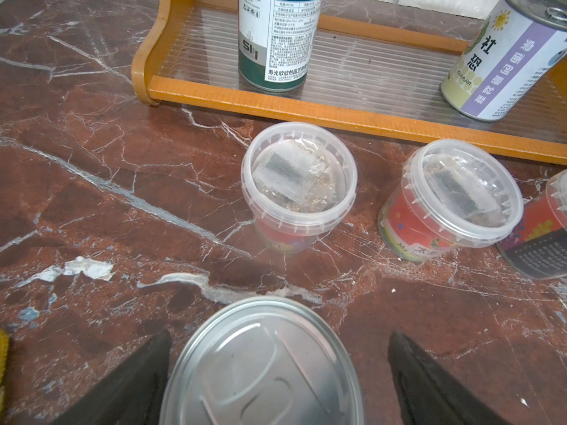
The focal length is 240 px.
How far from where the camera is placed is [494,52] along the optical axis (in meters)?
0.222

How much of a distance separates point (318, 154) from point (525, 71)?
0.224 metres

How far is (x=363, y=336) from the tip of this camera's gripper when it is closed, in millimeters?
93

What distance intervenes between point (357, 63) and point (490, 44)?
0.132m

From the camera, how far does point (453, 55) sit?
0.340 meters

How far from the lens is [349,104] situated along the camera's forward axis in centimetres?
26.7

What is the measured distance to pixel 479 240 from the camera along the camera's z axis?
0.139 metres

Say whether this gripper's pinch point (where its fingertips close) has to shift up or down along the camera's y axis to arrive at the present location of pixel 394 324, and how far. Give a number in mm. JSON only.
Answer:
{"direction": "down", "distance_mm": 24}

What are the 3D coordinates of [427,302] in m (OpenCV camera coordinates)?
(0.107, 0.063, 0.181)

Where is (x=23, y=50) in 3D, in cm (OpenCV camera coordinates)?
(-27.5, -16.1, 24.3)

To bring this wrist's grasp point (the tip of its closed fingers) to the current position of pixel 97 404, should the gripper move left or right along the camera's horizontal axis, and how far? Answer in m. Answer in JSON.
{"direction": "left", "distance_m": 0.046}

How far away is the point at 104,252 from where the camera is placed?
0.164 metres

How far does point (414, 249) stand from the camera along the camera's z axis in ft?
0.576

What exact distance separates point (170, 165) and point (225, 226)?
74mm

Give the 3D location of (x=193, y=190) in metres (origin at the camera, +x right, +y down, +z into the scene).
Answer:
(-0.075, -0.017, 0.196)

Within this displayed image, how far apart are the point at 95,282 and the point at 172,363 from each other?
7.3 cm

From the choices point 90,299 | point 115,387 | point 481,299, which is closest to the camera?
point 115,387

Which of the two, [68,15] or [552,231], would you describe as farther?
[68,15]

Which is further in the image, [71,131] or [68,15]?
[68,15]

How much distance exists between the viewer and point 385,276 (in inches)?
7.31

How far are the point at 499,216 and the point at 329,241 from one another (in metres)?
0.106

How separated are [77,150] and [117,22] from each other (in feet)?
0.632

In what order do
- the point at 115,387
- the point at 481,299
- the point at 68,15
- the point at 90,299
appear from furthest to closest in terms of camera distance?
the point at 68,15
the point at 481,299
the point at 90,299
the point at 115,387

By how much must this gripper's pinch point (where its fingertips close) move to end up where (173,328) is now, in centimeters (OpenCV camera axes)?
(-6.7, 1.9, 5.4)

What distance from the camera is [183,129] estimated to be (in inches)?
8.77

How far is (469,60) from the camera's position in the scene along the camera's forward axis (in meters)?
0.243
